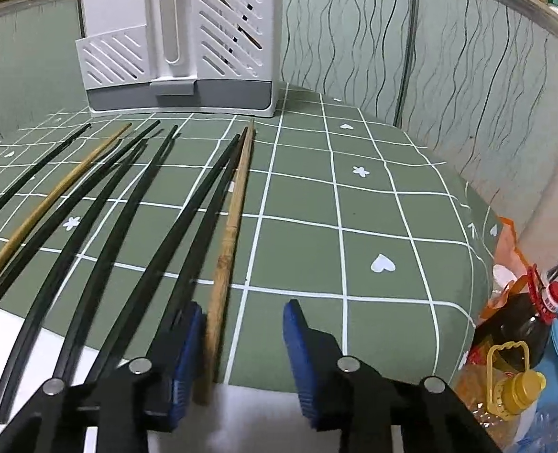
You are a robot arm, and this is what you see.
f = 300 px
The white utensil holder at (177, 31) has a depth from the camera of 241mm.
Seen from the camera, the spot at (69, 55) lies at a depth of 610mm.
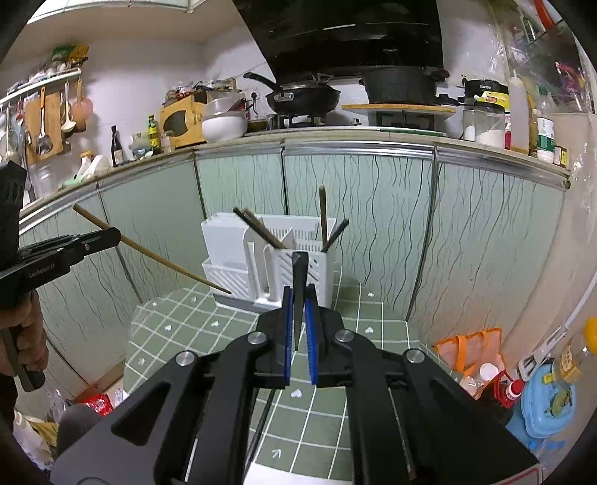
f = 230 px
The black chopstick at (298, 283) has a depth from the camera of 110mm.
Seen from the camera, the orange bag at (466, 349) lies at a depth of 432mm.
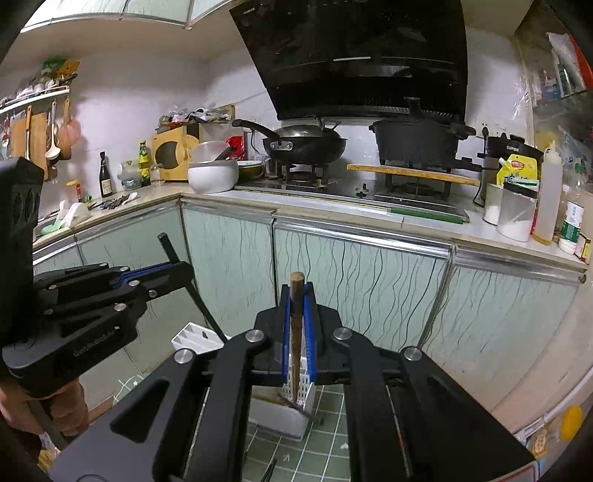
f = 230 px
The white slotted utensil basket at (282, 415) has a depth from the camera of 250mm.
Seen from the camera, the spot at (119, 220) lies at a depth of 601mm.
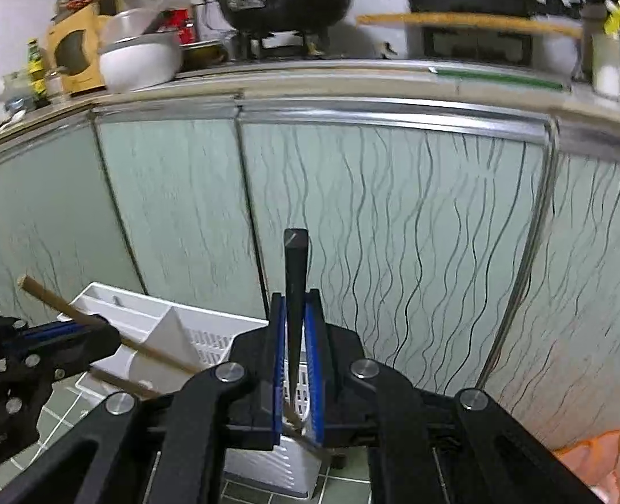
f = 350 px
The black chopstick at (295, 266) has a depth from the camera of 104mm.
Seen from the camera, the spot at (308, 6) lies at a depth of 584mm.
